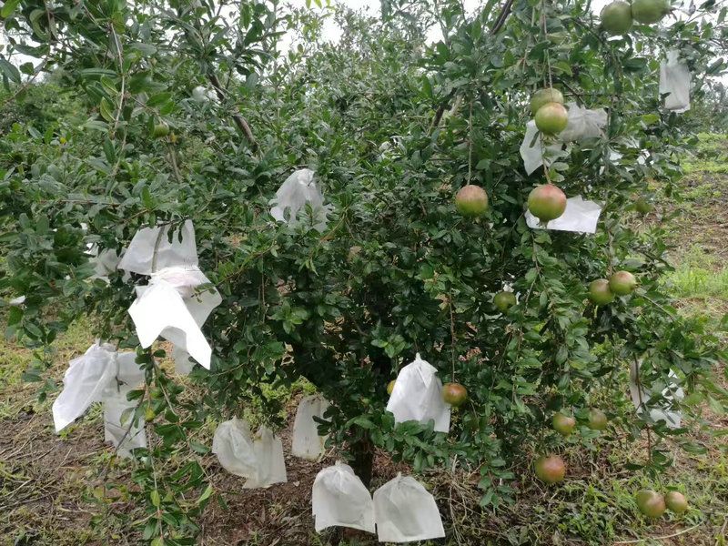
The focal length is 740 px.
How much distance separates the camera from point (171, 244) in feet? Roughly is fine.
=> 6 ft
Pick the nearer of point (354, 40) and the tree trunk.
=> the tree trunk
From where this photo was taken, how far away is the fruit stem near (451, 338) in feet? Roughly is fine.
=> 7 ft
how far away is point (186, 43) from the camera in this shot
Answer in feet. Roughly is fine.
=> 7 ft
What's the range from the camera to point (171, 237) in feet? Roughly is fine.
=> 6 ft
